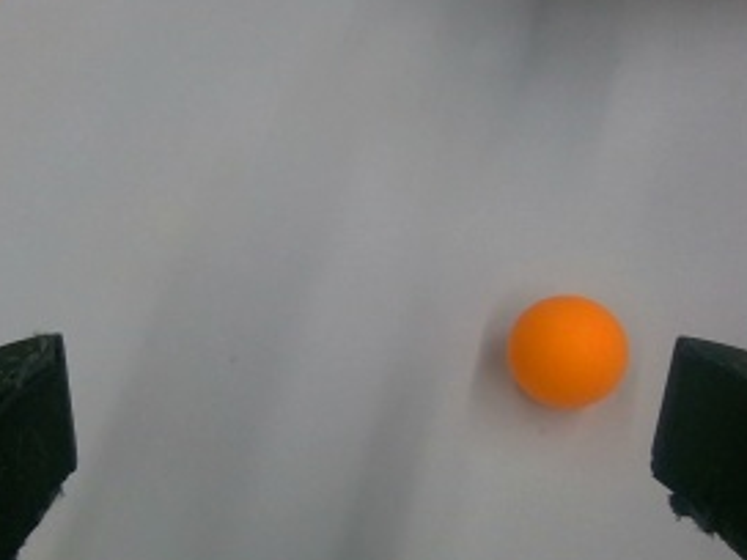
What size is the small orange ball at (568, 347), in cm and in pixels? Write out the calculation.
Real size ~ 3.8 cm
Edge pixels: (568, 297), (568, 407)
Size in the image = 407 - 297 = 110 px
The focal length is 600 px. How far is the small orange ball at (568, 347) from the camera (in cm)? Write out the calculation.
Depth = focal length * real size / size in the image = 600 * 3.8 / 110 = 20.7 cm
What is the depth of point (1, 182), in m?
0.329
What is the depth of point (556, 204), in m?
0.263
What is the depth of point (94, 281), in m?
0.292
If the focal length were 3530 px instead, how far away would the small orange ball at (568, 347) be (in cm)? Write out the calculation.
Depth = focal length * real size / size in the image = 3530 * 3.8 / 110 = 121.9 cm
